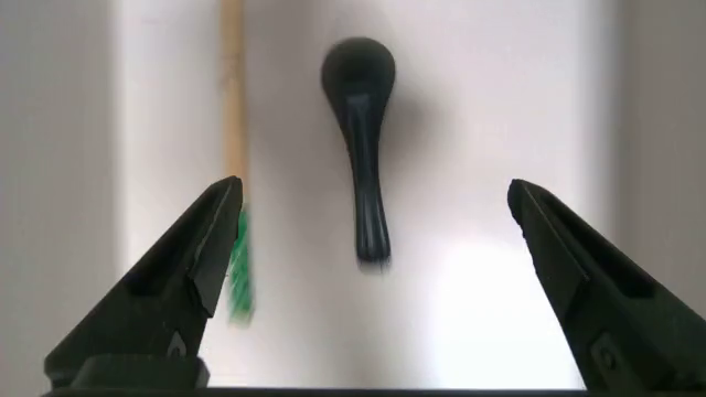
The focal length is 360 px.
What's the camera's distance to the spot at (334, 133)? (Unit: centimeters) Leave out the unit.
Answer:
23.9
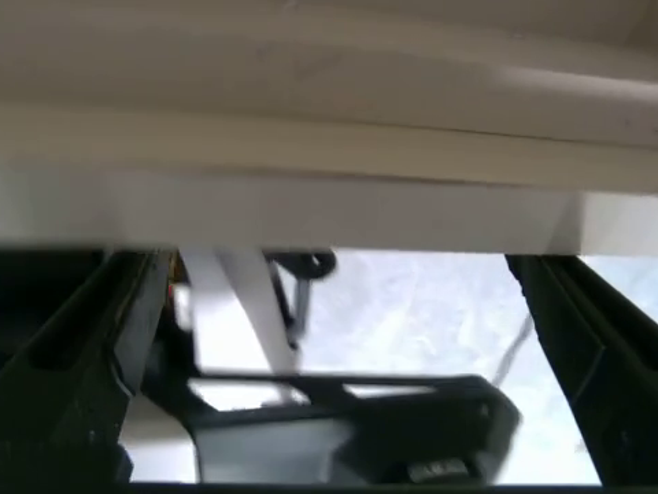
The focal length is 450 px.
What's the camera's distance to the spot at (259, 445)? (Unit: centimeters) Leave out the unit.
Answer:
26.6
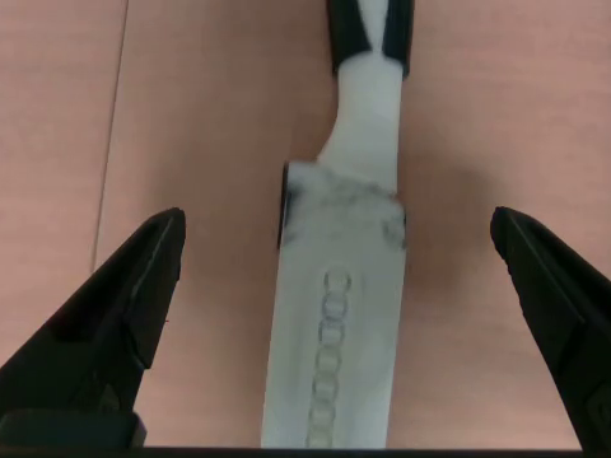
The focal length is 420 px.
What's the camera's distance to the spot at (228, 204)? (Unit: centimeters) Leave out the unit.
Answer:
15.3
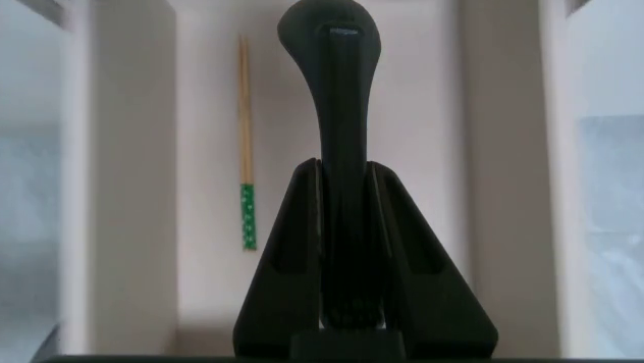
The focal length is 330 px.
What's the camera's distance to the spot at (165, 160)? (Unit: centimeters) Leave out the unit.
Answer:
35.6
